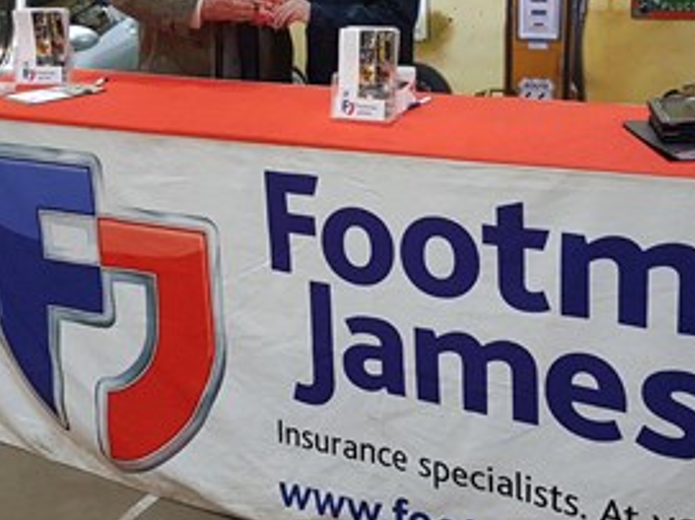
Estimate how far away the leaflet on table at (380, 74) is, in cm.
196.1
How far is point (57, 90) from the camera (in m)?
2.352
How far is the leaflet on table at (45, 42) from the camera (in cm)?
241.6
